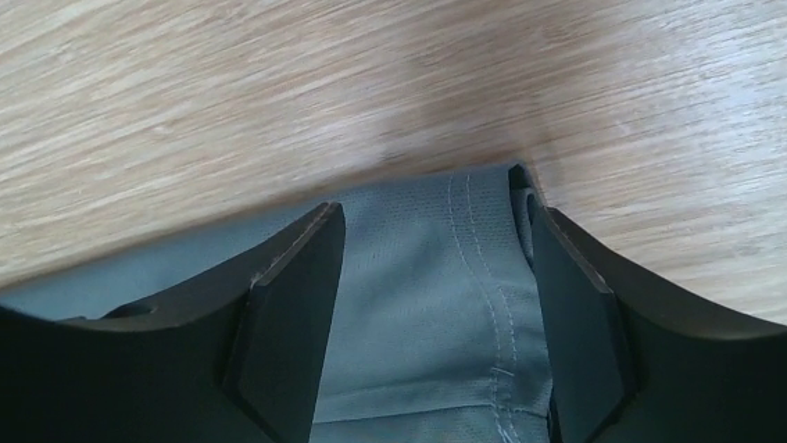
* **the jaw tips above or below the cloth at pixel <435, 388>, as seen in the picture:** above
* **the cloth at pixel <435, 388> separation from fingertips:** 89 millimetres
